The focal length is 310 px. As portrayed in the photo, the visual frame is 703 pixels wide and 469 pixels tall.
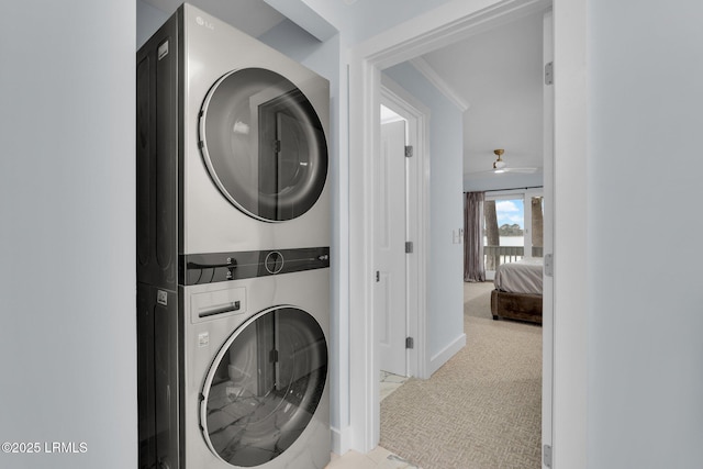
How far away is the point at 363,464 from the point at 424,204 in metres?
1.81

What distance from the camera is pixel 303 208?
56.2 inches

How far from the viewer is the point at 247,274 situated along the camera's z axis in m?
1.20

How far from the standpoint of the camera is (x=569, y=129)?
1.09 meters

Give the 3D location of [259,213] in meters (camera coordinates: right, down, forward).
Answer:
(-0.36, -0.08, 1.24)

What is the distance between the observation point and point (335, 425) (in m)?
1.66

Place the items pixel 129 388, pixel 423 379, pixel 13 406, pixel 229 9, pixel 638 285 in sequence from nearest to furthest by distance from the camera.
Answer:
pixel 13 406 → pixel 129 388 → pixel 638 285 → pixel 229 9 → pixel 423 379

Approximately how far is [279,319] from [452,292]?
7.34 ft

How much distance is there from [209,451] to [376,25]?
202 cm

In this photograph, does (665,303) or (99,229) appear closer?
(99,229)

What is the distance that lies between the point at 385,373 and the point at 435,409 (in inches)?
25.8

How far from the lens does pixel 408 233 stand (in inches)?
102

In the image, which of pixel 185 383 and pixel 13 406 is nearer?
pixel 13 406

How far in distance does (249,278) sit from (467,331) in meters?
3.36

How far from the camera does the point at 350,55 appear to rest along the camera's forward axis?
1701 millimetres

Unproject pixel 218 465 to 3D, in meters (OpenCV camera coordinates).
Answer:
(-0.47, 0.82, 1.11)

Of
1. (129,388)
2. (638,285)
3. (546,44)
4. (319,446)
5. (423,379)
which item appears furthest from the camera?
(423,379)

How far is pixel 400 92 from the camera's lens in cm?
227

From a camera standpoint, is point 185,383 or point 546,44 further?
point 546,44

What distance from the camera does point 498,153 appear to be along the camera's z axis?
5387 mm

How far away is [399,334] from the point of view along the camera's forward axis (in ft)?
8.66

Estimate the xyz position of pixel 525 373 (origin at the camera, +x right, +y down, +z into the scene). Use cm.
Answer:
(146, 117, 261)

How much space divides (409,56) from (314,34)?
0.52 metres
